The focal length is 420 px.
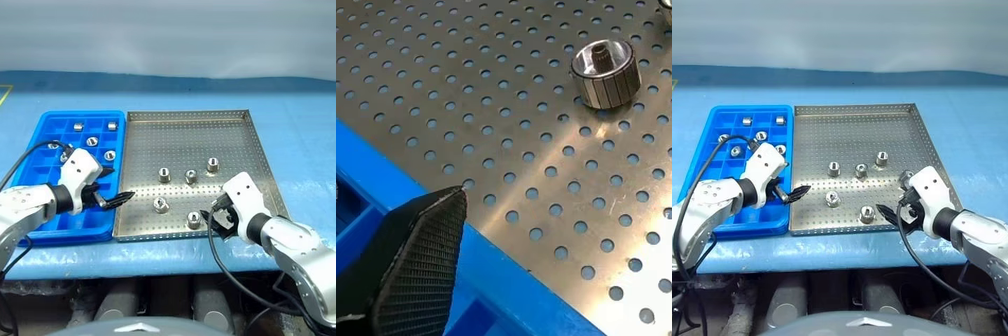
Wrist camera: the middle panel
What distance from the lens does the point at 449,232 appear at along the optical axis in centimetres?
9.7

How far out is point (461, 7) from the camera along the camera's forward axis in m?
0.303

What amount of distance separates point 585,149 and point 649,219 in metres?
0.051

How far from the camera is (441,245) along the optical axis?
92 millimetres

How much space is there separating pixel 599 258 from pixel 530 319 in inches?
2.95

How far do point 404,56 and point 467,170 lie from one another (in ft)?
0.349

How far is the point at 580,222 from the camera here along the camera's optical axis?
0.672ft

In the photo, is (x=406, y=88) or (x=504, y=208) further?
(x=406, y=88)

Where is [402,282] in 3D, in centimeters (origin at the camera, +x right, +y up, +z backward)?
(-1.6, -1.9, -7.2)

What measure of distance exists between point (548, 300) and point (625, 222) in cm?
8.4

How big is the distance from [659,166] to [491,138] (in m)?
0.095

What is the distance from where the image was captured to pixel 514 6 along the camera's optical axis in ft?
0.955

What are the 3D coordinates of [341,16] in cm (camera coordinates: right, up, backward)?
(-12.1, 11.4, -32.2)

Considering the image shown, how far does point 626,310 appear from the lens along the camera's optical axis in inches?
7.01

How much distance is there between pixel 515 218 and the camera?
21.3 cm

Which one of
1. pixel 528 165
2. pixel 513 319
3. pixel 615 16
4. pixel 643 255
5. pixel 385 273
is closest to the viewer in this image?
pixel 385 273

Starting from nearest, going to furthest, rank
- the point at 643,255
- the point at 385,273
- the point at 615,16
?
the point at 385,273
the point at 643,255
the point at 615,16

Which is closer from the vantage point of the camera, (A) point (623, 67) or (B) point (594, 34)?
(A) point (623, 67)

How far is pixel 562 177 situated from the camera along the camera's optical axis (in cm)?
21.9

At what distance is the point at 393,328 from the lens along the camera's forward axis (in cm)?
6.9

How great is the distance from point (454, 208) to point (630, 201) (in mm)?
126

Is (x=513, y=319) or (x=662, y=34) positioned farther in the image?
(x=662, y=34)

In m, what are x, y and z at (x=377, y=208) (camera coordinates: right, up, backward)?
(-0.048, -0.015, -0.169)
